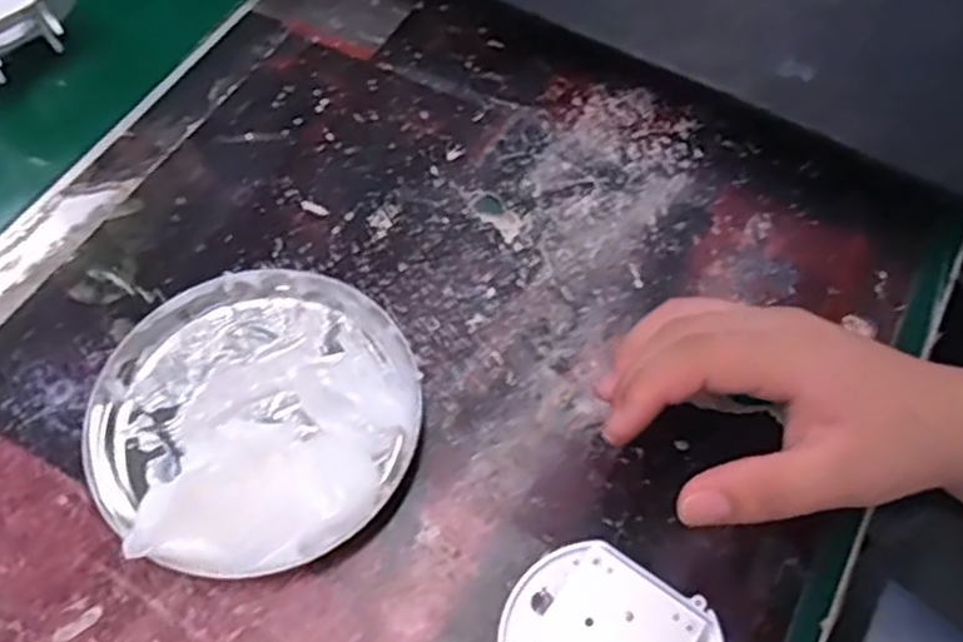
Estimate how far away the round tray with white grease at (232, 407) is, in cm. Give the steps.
Edge pixels: (82, 423), (424, 423)
Real size ≈ 13.4 cm
Apparent size = 424 − 82 = 342 px
Focal length ≈ 840 px
Depth = focal length × real size ÷ apparent size = 840 × 13.4 ÷ 342 = 32.9 cm
